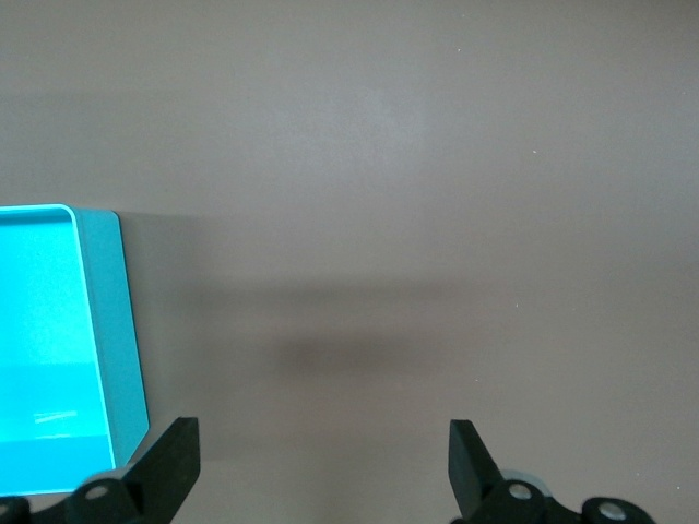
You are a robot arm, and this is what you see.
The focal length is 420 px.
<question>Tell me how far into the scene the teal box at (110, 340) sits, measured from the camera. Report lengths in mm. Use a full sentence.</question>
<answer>Along the camera's viewing axis, the teal box at (110, 340) is 482 mm out.</answer>
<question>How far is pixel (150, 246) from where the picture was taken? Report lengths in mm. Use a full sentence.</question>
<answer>Seen from the camera, pixel (150, 246) lies at a depth of 531 mm.</answer>
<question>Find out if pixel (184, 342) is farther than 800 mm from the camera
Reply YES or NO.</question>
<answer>NO</answer>
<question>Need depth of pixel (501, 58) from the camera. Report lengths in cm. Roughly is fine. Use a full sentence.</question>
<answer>The range from the camera to pixel (501, 58) is 50 cm.</answer>
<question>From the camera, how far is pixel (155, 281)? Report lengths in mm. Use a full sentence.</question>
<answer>In camera coordinates, pixel (155, 281) has a depth of 539 mm.</answer>
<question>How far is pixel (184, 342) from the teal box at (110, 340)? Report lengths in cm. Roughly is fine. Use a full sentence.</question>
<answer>distance from pixel (184, 342) to the teal box at (110, 340) is roughly 9 cm</answer>
